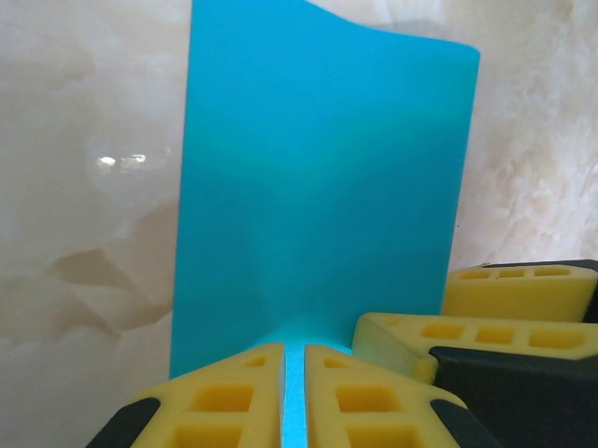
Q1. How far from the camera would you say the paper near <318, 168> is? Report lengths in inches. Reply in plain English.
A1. The depth of the paper near <318, 168> is 4.1 in.

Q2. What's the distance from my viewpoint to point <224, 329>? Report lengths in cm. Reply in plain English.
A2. Point <224, 329> sits 9.5 cm from the camera.

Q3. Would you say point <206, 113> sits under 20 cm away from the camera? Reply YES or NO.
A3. YES

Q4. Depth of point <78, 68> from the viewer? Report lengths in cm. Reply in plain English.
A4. Measured from the camera, point <78, 68> is 6.6 cm away.

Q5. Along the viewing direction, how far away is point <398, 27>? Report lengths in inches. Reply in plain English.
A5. The range from the camera to point <398, 27> is 4.4 in.

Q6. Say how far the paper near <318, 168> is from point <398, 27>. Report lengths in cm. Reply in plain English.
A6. The distance separating the paper near <318, 168> and point <398, 27> is roughly 5.2 cm.

